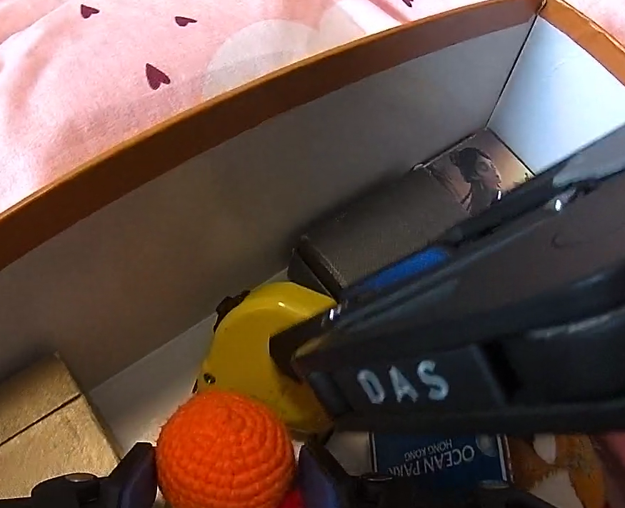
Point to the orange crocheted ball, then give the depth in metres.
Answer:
(226, 460), 0.125 metres

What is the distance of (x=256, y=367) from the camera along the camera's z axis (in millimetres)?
175

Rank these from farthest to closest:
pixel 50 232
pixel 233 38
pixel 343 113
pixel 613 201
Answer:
pixel 233 38, pixel 343 113, pixel 50 232, pixel 613 201

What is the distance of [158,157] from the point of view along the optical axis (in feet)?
0.415

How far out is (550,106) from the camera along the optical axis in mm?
232

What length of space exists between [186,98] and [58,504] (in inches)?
7.75

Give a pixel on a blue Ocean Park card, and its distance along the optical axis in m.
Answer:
(442, 459), 0.149 m

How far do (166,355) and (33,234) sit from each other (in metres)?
0.103

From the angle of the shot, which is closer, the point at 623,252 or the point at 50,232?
the point at 623,252

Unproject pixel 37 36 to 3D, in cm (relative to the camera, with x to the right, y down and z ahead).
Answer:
(-14.6, -12.7, 25.2)

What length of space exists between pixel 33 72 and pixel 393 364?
234 millimetres

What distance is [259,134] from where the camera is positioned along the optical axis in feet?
0.485

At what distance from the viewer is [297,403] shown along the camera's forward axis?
6.71 inches

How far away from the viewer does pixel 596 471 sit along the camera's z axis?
0.464 feet

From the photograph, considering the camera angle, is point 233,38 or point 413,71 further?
point 233,38

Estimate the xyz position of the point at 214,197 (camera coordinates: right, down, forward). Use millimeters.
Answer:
(-29, -17, 156)

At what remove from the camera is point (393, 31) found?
15.4 centimetres

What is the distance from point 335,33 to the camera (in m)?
0.288

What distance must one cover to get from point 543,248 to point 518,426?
0.089 feet
